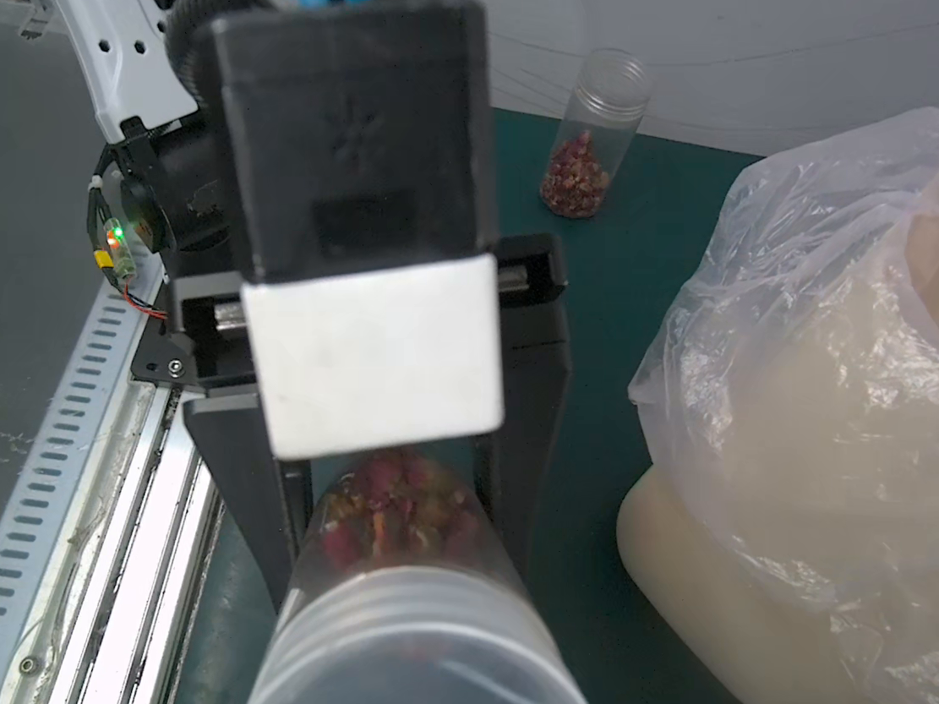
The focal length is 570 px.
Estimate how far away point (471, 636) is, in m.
0.076
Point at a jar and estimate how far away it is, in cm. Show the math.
Pixel: (608, 100)
Edge pixels: (561, 121), (628, 147)
Apparent size = sqrt((628 - 561)**2 + (147 - 121)**2) = 72 px
Physical size ~ 6.4 cm
Distance from the camera = focal length * physical size / apparent size = 570 * 6.4 / 72 = 50.7 cm
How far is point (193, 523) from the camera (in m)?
0.401
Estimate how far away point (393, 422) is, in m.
0.085
